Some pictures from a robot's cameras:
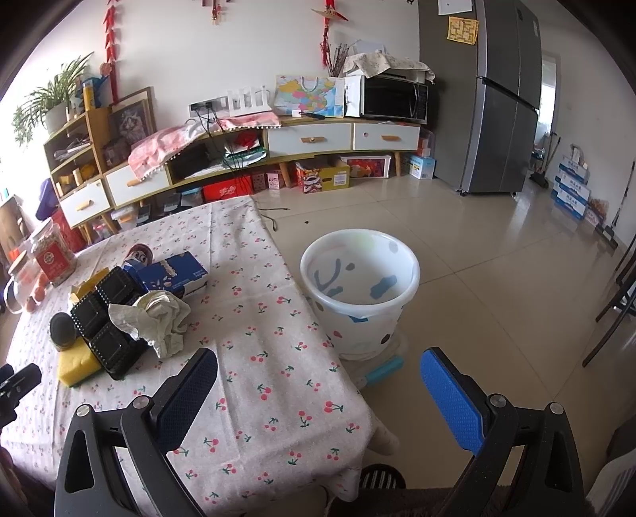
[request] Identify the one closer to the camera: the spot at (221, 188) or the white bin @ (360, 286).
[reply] white bin @ (360, 286)
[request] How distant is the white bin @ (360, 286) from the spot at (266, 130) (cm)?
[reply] 100.9
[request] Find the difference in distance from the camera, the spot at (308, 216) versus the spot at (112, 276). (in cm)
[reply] 87.4
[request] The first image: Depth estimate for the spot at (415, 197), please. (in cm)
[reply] 128.4
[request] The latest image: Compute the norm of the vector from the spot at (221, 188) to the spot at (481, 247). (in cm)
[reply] 136.4
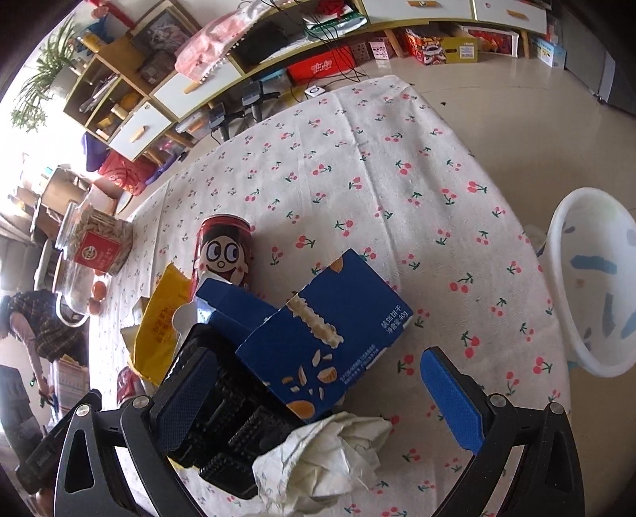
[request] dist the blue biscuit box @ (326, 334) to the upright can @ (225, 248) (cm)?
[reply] 11.0
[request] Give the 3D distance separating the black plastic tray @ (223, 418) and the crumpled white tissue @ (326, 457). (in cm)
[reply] 6.7
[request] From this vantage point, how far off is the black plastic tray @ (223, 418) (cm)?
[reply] 12.1
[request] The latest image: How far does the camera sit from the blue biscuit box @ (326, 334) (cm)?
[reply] 13.2
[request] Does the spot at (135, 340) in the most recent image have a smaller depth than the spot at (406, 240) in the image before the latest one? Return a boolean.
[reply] True
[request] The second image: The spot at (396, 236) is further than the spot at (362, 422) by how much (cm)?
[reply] 6.4
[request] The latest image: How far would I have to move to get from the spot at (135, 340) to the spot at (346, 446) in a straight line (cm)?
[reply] 19.5
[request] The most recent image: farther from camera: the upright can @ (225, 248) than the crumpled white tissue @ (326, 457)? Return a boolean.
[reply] True
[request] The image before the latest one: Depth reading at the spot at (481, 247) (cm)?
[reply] 93.3
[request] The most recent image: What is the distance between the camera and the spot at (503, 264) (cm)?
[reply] 14.3
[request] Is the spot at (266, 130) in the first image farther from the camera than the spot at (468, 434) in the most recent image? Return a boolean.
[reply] True
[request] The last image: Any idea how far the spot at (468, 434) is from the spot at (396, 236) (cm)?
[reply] 14.6
